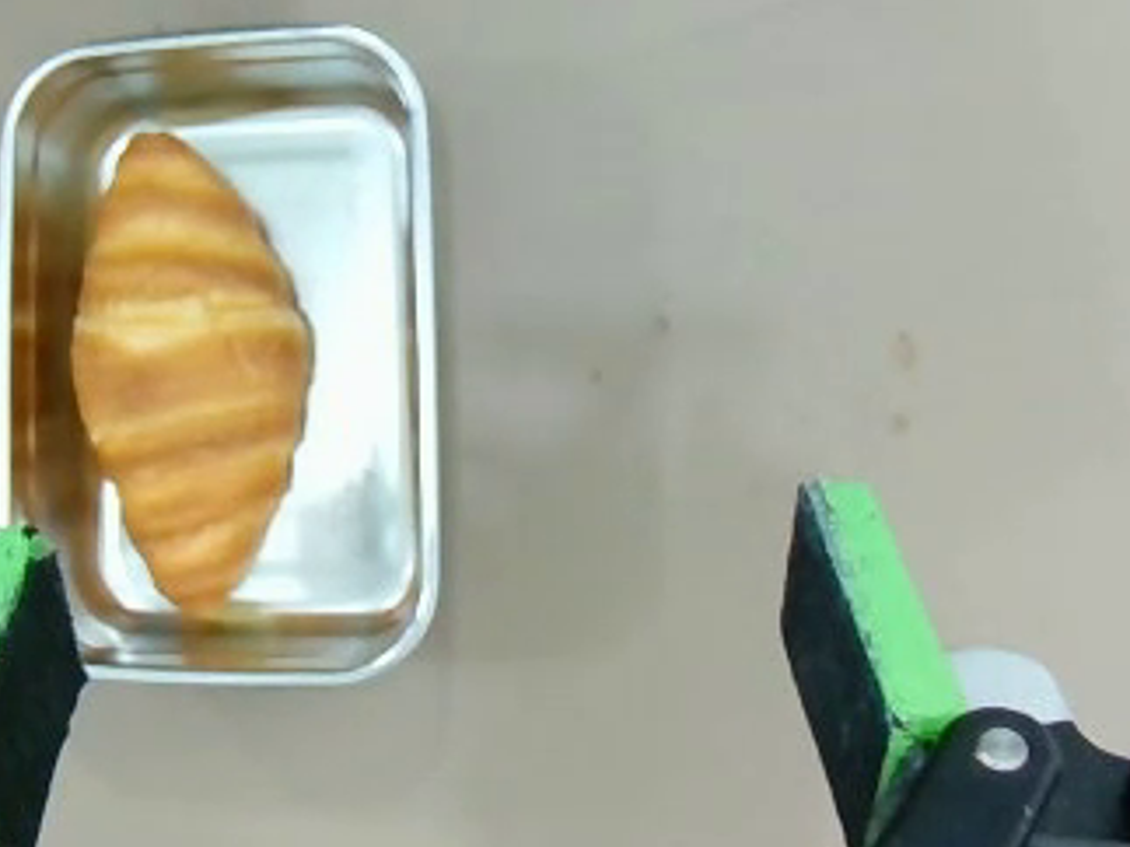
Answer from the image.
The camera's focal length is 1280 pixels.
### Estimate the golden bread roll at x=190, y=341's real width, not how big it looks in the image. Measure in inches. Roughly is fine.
3 inches

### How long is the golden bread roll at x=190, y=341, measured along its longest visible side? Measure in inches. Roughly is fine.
5 inches

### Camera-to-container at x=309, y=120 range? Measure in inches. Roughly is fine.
16 inches

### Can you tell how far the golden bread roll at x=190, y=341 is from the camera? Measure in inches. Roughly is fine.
14 inches

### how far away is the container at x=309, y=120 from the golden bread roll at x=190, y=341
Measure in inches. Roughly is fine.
3 inches

